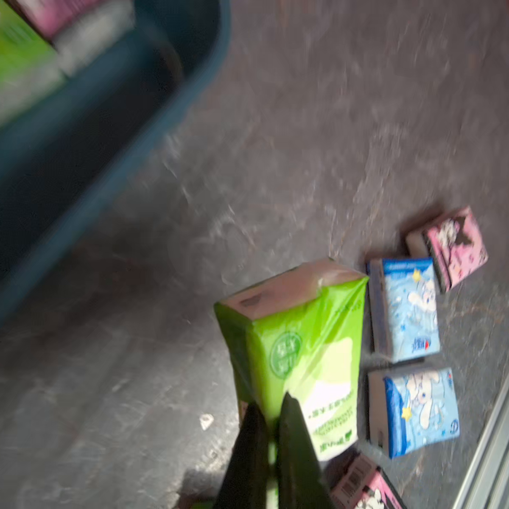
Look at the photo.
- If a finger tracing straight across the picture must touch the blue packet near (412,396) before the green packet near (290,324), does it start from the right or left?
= right
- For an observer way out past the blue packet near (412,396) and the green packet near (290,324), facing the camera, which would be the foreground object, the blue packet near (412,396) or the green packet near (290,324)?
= the blue packet
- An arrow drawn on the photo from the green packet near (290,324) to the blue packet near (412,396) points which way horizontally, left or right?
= right
